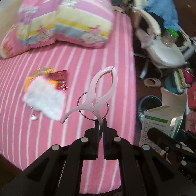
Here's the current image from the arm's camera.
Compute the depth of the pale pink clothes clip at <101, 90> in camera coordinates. 42.0 centimetres
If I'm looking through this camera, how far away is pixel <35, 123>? 35.8 centimetres
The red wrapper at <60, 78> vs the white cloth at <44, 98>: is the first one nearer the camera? No
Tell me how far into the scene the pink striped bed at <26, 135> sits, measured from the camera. 33.4 centimetres
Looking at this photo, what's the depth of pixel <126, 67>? 47.2 centimetres
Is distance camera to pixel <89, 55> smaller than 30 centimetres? No
